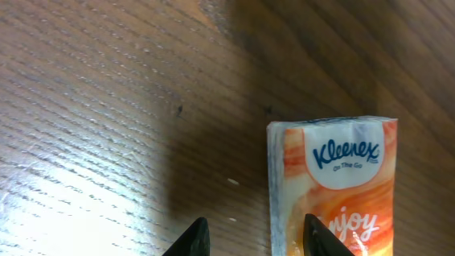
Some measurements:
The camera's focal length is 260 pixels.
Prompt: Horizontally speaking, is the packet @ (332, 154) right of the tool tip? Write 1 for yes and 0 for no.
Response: 1

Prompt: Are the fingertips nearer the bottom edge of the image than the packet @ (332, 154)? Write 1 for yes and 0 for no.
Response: 1

